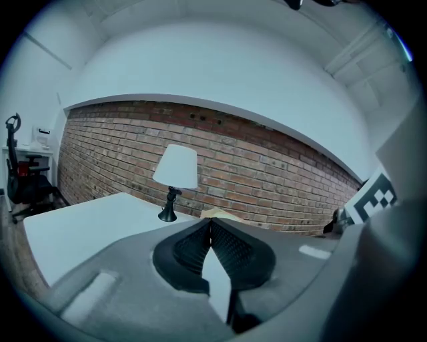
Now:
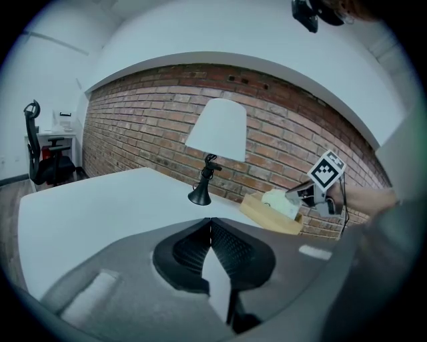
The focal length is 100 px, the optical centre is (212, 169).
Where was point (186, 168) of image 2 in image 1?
[157, 192]
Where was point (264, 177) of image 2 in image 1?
[221, 195]
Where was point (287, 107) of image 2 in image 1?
[236, 137]
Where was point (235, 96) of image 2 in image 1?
[195, 132]
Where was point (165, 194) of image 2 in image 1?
[141, 214]
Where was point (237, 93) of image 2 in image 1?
[196, 129]
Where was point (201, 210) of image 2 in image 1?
[168, 225]
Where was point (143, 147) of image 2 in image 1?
[119, 173]
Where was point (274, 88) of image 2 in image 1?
[226, 122]
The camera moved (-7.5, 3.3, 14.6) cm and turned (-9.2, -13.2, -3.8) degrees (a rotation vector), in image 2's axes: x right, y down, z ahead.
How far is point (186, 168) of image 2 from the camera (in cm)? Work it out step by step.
Match in image 1: (157, 192)
Lens distortion: too large to triangulate
Depth ~ 58.0 cm
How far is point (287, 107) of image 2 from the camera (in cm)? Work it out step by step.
Match in image 1: (236, 137)
Lens distortion: too large to triangulate
Depth ~ 41.2 cm
